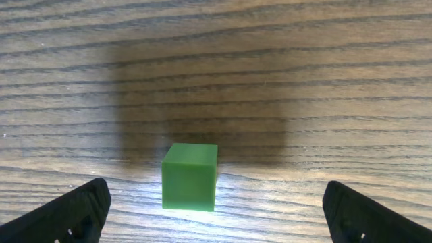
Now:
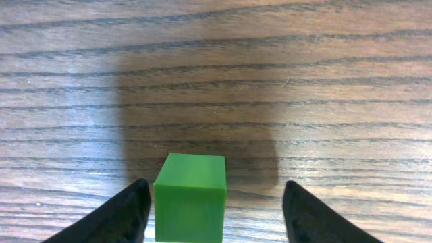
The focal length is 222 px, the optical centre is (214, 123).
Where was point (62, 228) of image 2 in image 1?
hidden
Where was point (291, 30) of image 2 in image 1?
[267, 43]
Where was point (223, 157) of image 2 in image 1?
[216, 145]
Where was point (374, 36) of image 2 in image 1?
[335, 47]
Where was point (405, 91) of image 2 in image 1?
[364, 90]
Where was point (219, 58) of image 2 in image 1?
[211, 66]
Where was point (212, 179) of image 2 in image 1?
[205, 159]
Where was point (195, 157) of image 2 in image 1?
[193, 145]
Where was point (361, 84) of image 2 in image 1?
[327, 84]
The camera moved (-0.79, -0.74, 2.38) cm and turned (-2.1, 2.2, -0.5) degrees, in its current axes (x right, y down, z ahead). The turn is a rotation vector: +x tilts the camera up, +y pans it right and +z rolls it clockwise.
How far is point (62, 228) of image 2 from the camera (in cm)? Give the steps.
In image 1: hidden, so can't triangulate
Estimated depth: about 11.4 cm
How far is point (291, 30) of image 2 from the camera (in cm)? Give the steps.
In image 1: (267, 43)
Lens distortion: small
Without the rotation = (267, 43) rotated by (2.1, -2.2, 0.5) degrees = (259, 35)
Parallax in x = 259 - 291 = -32 px
Pixels from centre = 259 - 214 = 45 px
Depth = (focal length * move right - pixels from centre * move ahead) / parallax = (222 * (-0.79) - 45 * 2.38) / (-32) = (-175.38 - 107.1) / (-32) = -282.48 / (-32) = 8.8 cm
